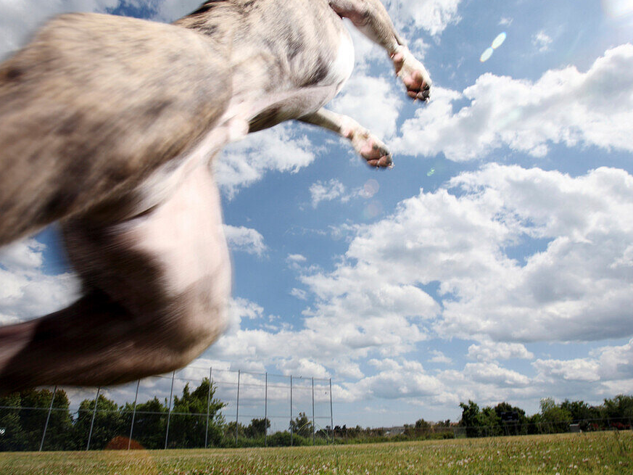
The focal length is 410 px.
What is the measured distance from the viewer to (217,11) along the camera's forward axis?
99cm

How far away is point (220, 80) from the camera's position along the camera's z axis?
77 centimetres

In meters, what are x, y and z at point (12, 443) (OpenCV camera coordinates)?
(-17.93, 12.17, 24.18)

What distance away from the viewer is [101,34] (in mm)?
689

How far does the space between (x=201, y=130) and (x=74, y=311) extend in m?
0.62

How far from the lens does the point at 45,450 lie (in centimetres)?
2380

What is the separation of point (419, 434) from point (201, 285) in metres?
42.1

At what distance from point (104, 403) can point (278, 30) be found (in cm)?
3261

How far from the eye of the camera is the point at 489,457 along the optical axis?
7597mm

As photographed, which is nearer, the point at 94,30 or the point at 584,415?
the point at 94,30

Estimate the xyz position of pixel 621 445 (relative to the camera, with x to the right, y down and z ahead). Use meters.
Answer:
(6.50, 4.43, 8.45)

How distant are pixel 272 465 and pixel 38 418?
2340 centimetres

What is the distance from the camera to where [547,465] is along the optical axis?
6114mm

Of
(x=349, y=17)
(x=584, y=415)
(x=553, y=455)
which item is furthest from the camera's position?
(x=584, y=415)

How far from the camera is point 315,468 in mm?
7449

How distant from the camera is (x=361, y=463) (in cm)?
805

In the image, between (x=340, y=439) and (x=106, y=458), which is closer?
(x=106, y=458)

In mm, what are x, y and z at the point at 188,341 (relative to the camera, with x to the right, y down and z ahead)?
(-342, 277, 1089)

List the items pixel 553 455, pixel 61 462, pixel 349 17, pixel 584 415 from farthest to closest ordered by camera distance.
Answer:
1. pixel 584 415
2. pixel 61 462
3. pixel 553 455
4. pixel 349 17

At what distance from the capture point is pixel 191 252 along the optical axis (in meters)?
1.01

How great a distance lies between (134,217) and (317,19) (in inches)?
29.8

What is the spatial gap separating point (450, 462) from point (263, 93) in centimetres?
829

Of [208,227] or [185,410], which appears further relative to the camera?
[185,410]
